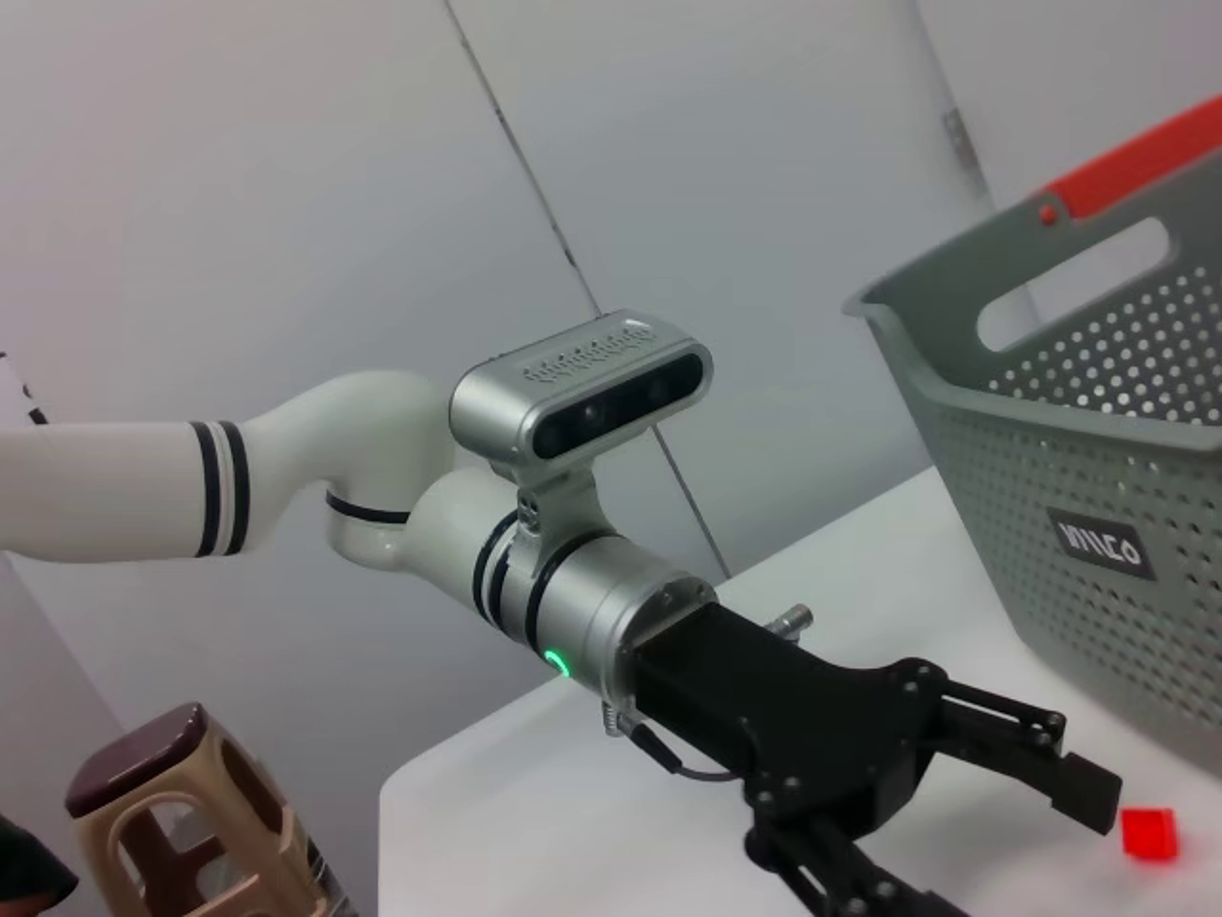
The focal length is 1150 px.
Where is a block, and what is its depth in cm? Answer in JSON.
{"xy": [1146, 833], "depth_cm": 41.1}
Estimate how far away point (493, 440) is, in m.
0.435
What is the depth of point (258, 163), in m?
0.789
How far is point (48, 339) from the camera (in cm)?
80.2
